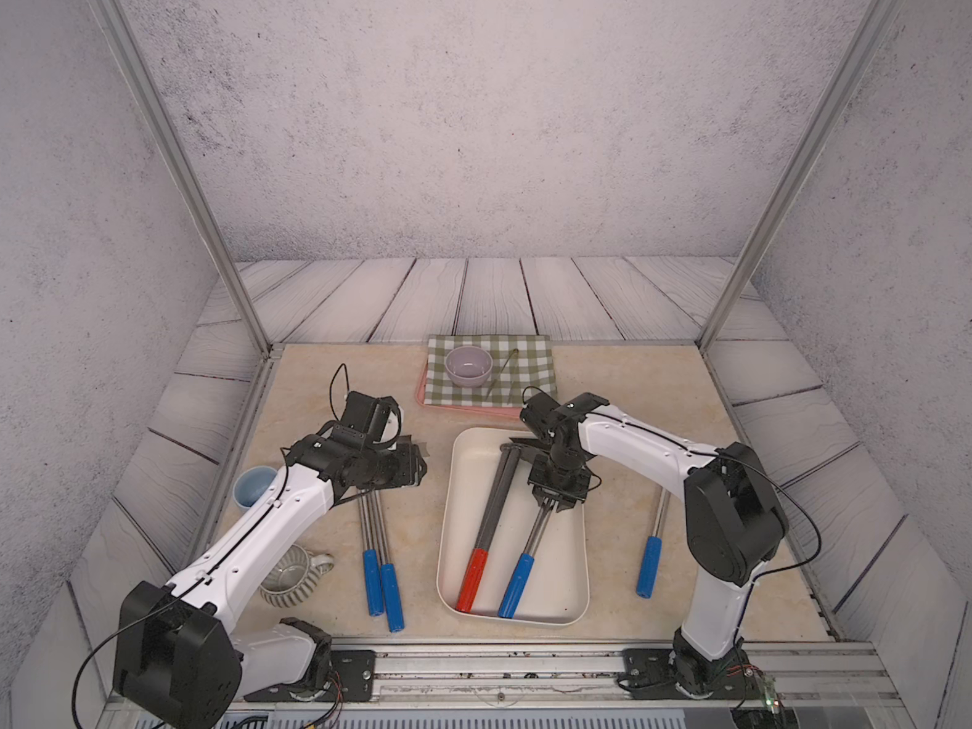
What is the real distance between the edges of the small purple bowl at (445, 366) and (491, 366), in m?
0.111
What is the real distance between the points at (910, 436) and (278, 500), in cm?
90.2
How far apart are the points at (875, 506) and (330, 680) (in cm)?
93.4
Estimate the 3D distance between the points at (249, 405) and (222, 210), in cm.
45.7
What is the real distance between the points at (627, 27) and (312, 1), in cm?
50.0
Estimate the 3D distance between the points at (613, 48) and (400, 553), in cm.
96.2
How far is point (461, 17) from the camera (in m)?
0.744
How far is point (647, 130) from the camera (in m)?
0.871
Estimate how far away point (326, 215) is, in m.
1.000
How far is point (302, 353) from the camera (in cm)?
124.0
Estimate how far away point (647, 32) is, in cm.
75.8
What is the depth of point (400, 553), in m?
0.883
